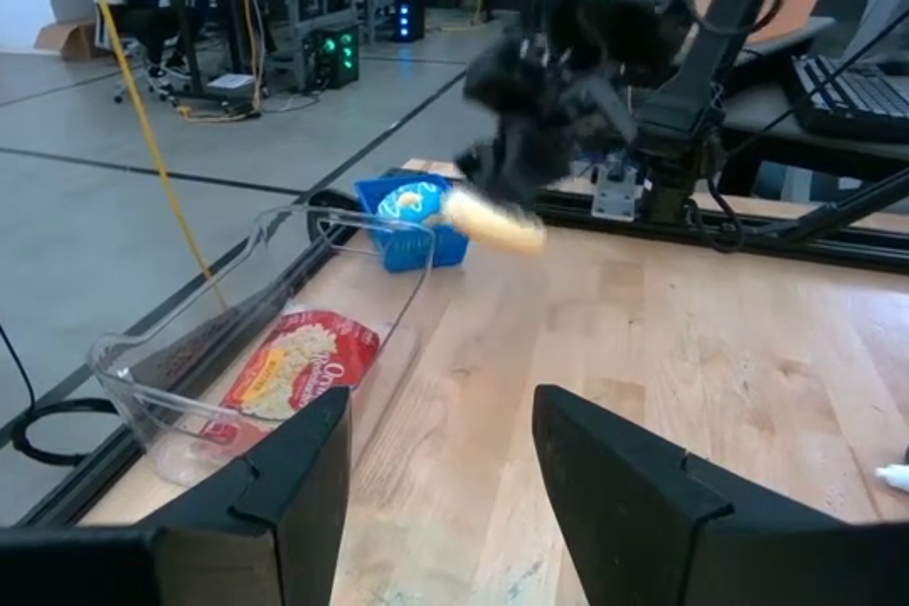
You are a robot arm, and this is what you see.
How far does the TCP still need to travel forward to reach the level of the red food packet seen at (315, 352), in cm? Tell me briefly.

Roughly 31.9 centimetres.

how far is the red food packet seen at (315, 352) off the gripper centerline, left or right, in cm? Answer in a sentence.

It's 7.3 centimetres to the left.

